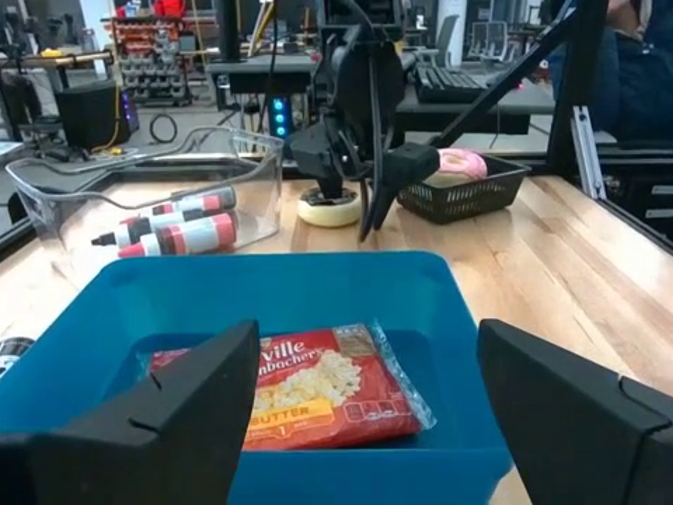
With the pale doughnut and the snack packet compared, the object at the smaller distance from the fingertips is the snack packet.
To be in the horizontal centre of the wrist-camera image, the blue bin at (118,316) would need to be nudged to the right.
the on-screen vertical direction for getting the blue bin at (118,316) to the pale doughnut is up
